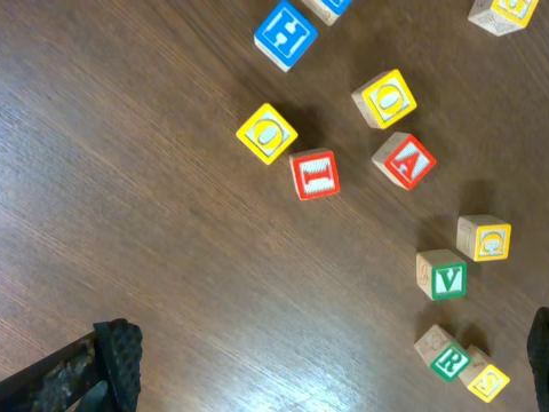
(1) Turn the picture a quarter turn counterclockwise: would the yellow cube at pixel <501, 16> be above or below the yellow-faced cube at pixel <265, 133>?
Solution: above
(2) To move the view from the yellow cube at pixel <501, 16> over to the yellow-faced cube at pixel <265, 133>, should the camera pan left or right?
Solution: left
